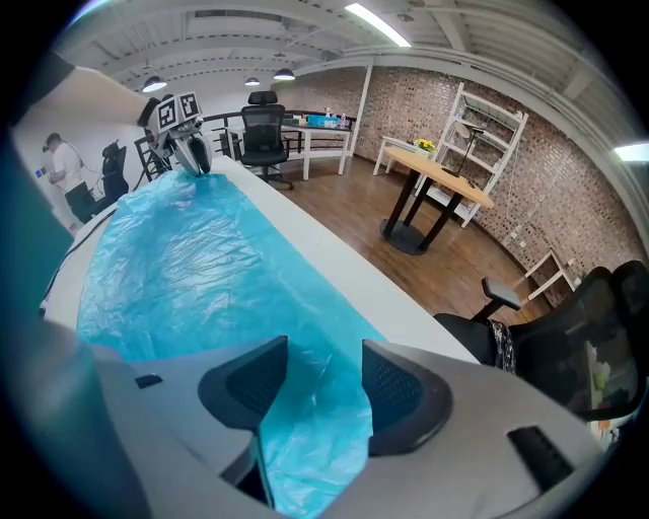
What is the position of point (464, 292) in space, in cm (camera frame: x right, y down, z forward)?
(131.1, 28.1, 113.5)

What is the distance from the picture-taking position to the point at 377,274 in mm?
164

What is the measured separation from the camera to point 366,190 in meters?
2.138

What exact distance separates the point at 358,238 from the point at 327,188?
3.500 ft

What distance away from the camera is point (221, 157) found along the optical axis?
1.327ft

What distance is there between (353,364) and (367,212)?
1813mm

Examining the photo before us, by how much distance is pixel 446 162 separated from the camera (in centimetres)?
207.3

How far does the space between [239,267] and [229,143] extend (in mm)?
2976

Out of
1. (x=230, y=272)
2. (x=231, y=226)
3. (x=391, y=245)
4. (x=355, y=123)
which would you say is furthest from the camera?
(x=355, y=123)

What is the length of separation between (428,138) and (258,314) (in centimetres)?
368.5

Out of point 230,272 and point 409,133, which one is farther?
point 409,133

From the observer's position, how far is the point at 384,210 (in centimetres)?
181.6

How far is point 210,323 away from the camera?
0.106m

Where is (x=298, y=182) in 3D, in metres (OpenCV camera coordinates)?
(-0.391, -1.141, 2.022)

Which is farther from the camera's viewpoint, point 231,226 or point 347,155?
point 347,155

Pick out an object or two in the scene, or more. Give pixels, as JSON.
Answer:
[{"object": "bag", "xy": [182, 264]}]

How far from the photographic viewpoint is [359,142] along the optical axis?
322.0 cm

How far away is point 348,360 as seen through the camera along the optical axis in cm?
10.4
